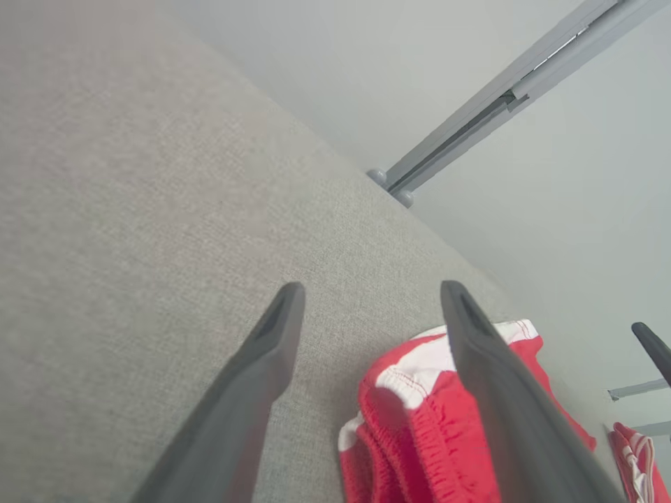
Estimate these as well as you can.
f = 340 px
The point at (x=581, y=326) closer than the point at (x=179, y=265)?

no

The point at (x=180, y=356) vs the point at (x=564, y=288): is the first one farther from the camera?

no

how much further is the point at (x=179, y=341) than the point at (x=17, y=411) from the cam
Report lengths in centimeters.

around 4.3 centimeters

